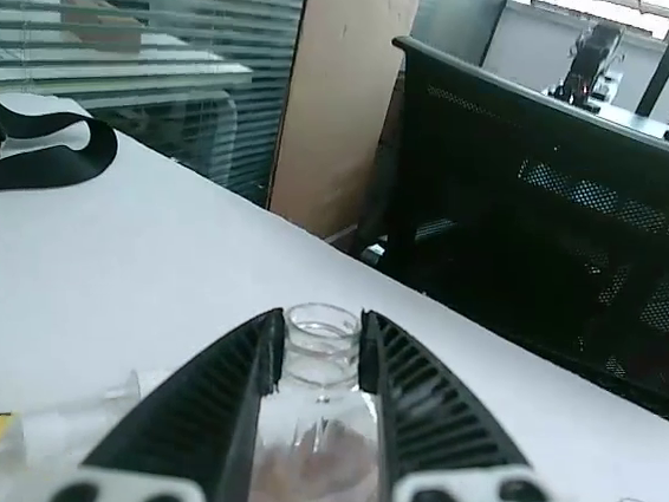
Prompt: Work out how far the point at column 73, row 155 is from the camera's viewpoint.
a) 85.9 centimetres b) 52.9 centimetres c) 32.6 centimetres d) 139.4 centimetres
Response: b

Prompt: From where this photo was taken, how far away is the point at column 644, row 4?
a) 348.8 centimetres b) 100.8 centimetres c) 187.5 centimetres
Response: c

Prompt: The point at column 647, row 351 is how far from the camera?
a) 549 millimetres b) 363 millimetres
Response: a

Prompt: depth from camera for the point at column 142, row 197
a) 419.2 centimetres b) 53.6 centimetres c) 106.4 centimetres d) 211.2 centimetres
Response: b

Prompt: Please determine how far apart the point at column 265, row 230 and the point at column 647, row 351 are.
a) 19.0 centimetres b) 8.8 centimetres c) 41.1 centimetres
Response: c

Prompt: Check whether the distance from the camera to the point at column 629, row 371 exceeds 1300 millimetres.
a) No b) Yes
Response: a

